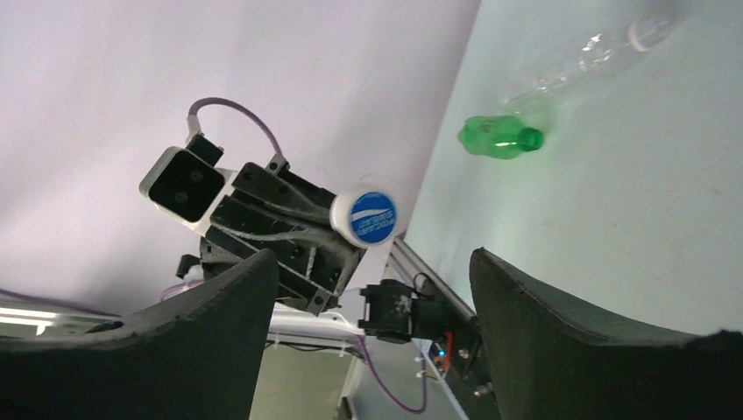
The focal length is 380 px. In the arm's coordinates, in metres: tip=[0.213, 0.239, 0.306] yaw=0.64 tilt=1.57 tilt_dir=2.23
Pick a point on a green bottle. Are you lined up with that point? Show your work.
Green bottle: pixel (500, 139)
Spot straight below the gripper: right of the picture
Offset right in the picture ~ -0.135 m
Offset up in the picture ~ 0.315 m
Picture right, in the arm's axes = (cos(yaw), sin(yaw)) = (cos(0.64), sin(0.64)) = (0.802, 0.597)
Picture up, in the arm's axes = (-sin(yaw), cos(yaw)) = (-0.597, 0.802)
Move = offset right * picture right + offset up * picture up = -0.135 * (0.802, 0.597) + 0.315 * (-0.597, 0.802) = (-0.296, 0.172) m
New position = tip + move = (0.213, 0.239) + (-0.296, 0.172) = (-0.083, 0.411) m
Length of the move = sqrt((-0.296)**2 + 0.172**2) = 0.342 m
Lined up (within 0.02 m)? 0.342 >= 0.02, so no
